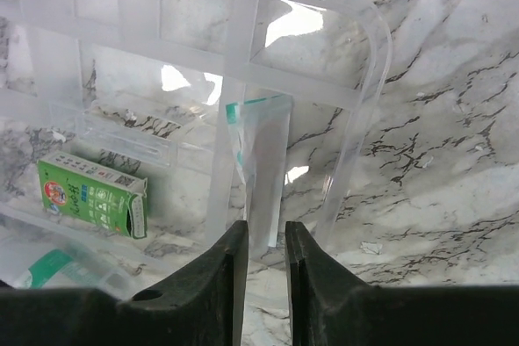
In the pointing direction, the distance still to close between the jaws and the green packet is 1.5 inches.
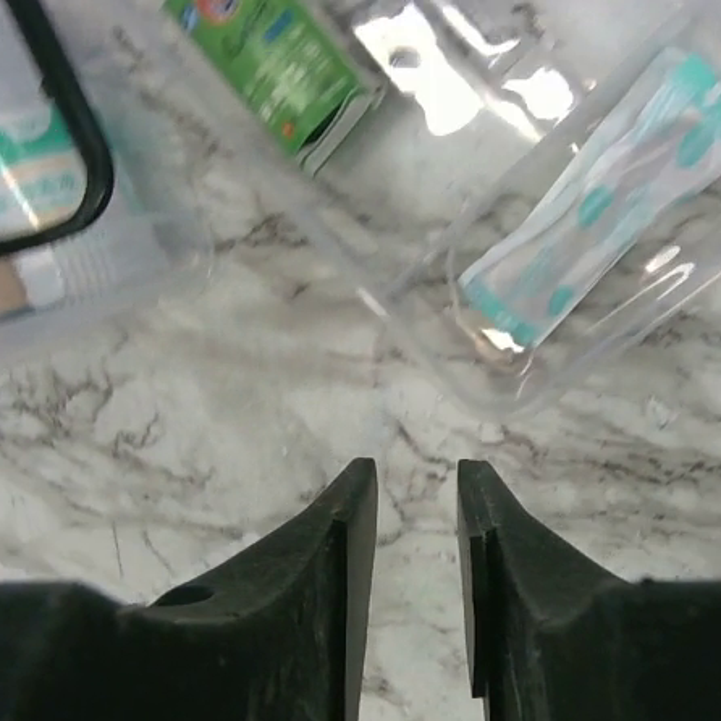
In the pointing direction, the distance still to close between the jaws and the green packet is 4.2 inches.
